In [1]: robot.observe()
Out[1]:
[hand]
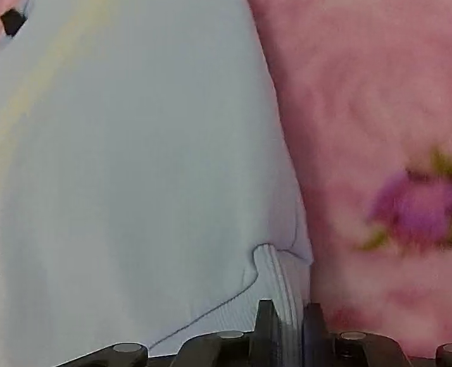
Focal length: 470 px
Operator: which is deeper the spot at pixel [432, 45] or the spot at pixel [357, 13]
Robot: The spot at pixel [357, 13]
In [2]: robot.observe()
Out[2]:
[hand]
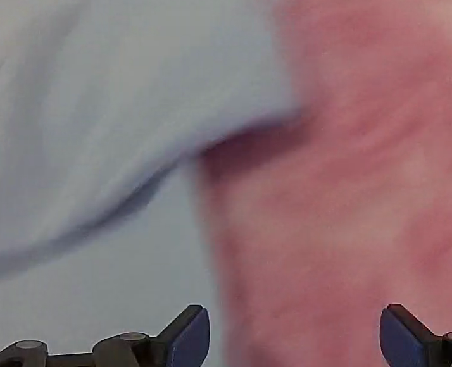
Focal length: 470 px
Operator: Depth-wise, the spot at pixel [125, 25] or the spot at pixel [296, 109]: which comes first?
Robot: The spot at pixel [296, 109]
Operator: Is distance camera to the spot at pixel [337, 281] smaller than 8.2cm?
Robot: No
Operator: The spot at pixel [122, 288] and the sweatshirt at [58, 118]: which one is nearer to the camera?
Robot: The spot at pixel [122, 288]
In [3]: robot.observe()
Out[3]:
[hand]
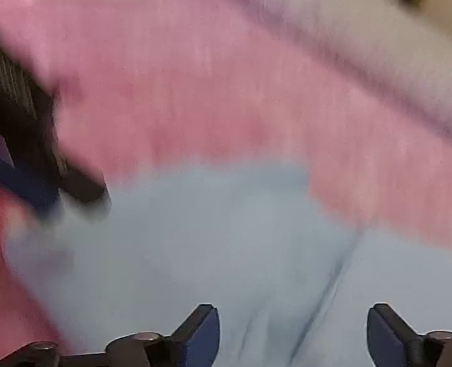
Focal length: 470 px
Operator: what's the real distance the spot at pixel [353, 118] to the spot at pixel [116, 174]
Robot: Roughly 44.7cm
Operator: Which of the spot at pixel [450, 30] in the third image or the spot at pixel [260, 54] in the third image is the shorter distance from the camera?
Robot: The spot at pixel [260, 54] in the third image
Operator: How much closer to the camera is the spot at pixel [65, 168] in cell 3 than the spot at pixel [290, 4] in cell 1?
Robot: 5.5cm
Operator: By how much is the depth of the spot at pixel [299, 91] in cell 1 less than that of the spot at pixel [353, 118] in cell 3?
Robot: 45.2cm
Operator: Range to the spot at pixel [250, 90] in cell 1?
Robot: Roughly 18.2cm
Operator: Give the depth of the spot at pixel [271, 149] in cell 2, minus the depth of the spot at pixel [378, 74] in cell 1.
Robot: 3.1cm
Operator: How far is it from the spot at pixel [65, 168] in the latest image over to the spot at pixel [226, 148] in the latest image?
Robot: Roughly 24.1cm
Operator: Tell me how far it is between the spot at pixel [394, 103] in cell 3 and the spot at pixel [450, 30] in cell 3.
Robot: Roughly 149.4cm
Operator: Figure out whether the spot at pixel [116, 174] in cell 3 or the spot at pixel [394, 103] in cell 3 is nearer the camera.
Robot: The spot at pixel [116, 174] in cell 3
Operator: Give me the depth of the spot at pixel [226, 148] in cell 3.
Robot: Roughly 40.5cm
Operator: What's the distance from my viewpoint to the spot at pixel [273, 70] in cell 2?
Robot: Roughly 22.4cm
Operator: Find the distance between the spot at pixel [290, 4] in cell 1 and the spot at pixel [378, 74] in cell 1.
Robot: Roughly 7.1cm
